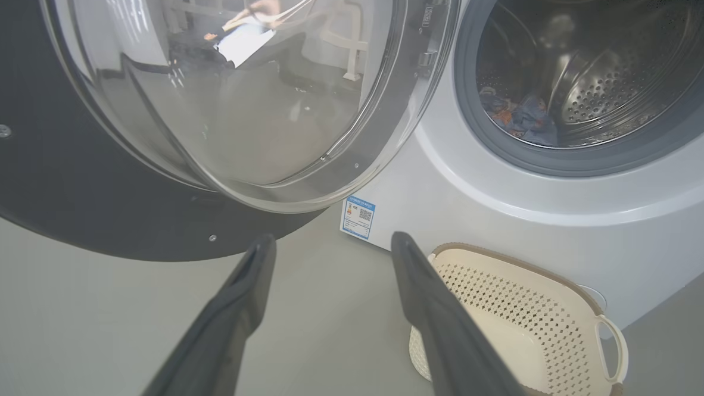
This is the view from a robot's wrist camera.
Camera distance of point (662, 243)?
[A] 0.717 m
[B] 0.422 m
B
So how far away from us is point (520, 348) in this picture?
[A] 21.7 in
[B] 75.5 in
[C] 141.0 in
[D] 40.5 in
A
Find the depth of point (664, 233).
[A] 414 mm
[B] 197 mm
A
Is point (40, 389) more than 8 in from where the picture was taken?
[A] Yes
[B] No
A
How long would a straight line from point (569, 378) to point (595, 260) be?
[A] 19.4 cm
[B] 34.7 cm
A
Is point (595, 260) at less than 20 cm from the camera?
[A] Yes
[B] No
B
